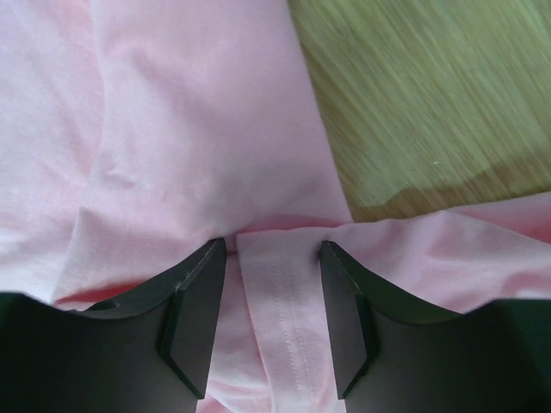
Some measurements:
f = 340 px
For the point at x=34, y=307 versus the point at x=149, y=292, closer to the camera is the point at x=34, y=307.
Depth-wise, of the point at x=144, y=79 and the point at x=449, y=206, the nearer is the point at x=144, y=79.
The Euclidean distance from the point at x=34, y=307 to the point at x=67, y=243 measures one hundred thirty-nine millimetres.
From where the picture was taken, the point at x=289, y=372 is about one hundred sixty-six millimetres away.
